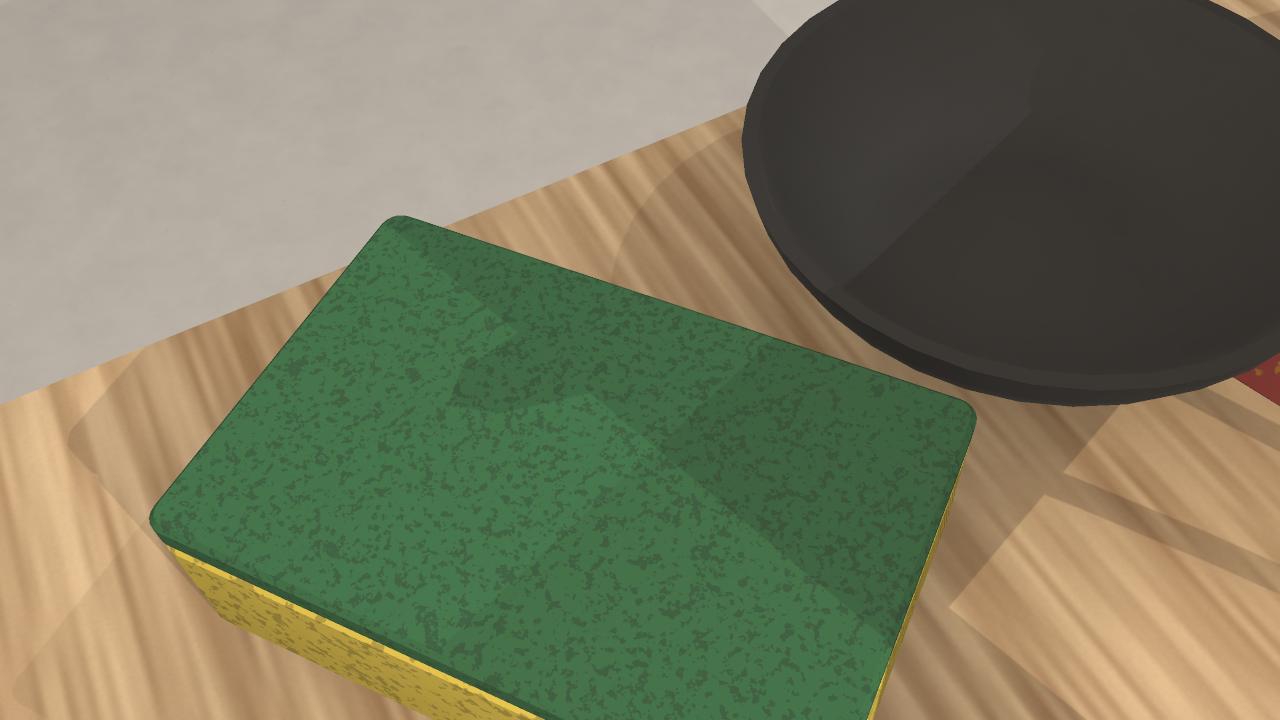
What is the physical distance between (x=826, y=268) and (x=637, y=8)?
155.6 cm

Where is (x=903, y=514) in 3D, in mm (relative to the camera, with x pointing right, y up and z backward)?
(38, -23, -175)

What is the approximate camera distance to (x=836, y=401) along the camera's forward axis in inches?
7.38

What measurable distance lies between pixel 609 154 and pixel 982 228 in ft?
4.30

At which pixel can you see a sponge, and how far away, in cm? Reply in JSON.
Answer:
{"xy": [567, 498], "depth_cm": 17.9}

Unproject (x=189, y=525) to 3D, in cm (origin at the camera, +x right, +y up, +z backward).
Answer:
(-6.8, -2.5, -18.0)

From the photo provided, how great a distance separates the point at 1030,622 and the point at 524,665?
0.290 feet

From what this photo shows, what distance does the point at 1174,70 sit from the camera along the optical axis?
0.25 metres

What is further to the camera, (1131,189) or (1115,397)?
(1131,189)

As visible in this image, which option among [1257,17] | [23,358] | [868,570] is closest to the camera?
[868,570]

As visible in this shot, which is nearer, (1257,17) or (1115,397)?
(1115,397)

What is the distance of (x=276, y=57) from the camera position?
1687 millimetres

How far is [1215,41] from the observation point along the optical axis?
0.24 meters

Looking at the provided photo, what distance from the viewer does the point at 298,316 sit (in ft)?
0.81

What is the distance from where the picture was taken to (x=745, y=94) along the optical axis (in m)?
1.59

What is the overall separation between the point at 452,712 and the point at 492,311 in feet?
0.21

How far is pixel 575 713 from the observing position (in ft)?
0.52

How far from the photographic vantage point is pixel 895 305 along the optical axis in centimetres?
23.5
